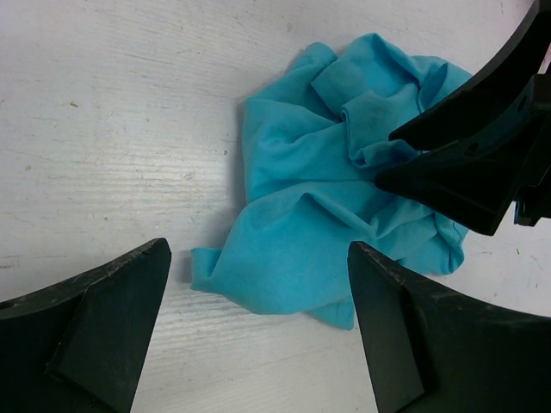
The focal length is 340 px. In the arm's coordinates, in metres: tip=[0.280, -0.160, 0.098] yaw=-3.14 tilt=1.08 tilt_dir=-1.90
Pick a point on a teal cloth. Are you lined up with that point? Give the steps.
Teal cloth: at (318, 126)
Where the gripper would land if lowered straight down: (204, 247)
Offset right in the picture ≈ 0.077 m
Offset up in the picture ≈ 0.086 m
Picture right, in the arm's axes = (cos(yaw), sin(yaw)) = (cos(-3.14), sin(-3.14)) = (-1.000, -0.002)
Picture up, in the arm's axes = (-sin(yaw), cos(yaw)) = (0.002, -1.000)
Move = offset right × picture right + offset up × picture up = 0.077 × (-1.000, -0.002) + 0.086 × (0.002, -1.000) = (-0.077, -0.086) m
New position = tip + move = (0.280, -0.160) + (-0.077, -0.086) = (0.203, -0.246) m
Distance to move = √((-0.077)² + (-0.086)²) = 0.115 m
Lined up (within 0.02 m)? 0.115 ≥ 0.02, so no
